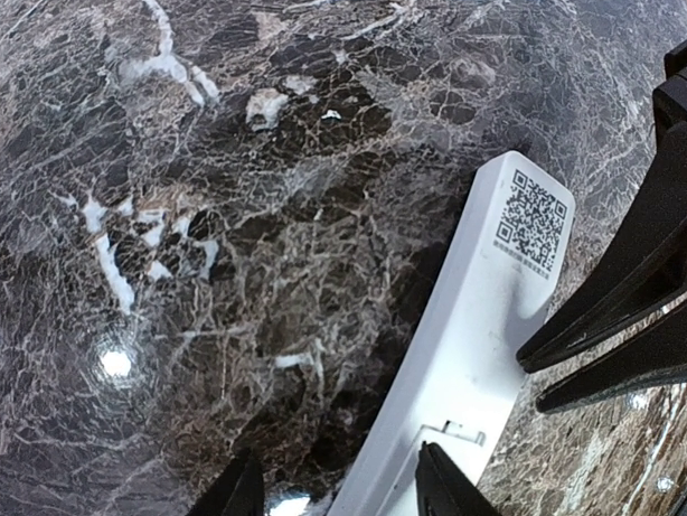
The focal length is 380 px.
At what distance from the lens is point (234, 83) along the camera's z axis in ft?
0.387

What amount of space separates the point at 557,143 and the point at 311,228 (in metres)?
0.116

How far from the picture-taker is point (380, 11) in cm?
13.4

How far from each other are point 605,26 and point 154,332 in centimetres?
28.8

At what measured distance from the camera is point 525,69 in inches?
5.82

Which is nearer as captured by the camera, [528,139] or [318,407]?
[318,407]

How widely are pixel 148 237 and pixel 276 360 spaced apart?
55 mm

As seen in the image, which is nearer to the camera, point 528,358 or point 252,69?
point 528,358

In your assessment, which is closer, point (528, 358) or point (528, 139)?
point (528, 358)

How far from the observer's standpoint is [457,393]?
0.336 feet

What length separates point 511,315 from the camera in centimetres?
10.8

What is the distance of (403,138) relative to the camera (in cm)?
12.9

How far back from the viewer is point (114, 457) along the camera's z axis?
98mm

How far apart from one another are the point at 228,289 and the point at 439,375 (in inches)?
2.61

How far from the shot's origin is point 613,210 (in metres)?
0.152

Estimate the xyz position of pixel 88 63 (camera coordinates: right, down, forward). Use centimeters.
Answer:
(-9.3, -7.2, 10.7)

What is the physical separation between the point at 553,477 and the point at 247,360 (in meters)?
0.139

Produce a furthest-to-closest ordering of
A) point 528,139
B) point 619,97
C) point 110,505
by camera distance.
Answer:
point 619,97, point 528,139, point 110,505

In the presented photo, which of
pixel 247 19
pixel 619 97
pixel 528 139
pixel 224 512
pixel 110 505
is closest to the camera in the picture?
pixel 224 512

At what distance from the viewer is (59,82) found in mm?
103

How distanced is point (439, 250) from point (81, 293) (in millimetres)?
119

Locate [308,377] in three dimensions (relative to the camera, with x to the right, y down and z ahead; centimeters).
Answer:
(-1.1, 3.7, 11.5)

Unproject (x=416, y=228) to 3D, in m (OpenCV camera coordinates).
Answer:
(0.025, -0.010, 0.127)
